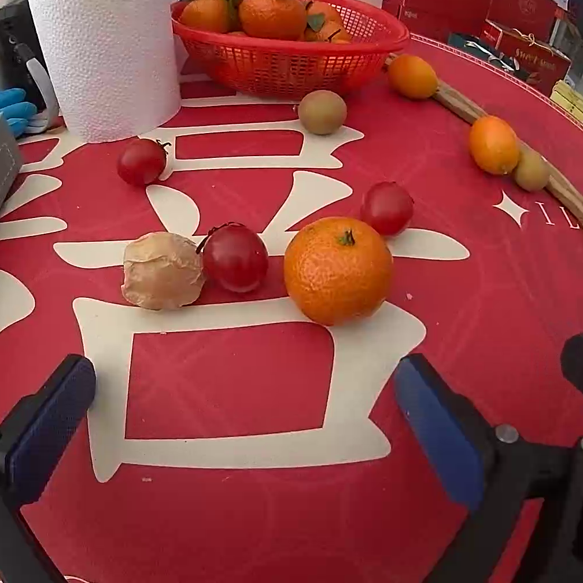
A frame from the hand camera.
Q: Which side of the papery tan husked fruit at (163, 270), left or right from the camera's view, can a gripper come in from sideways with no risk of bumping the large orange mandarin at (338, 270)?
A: left
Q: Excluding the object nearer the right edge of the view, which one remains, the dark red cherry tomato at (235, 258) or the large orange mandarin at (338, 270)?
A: the dark red cherry tomato
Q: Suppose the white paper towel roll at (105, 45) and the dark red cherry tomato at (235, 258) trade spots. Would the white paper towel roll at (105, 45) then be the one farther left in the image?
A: no
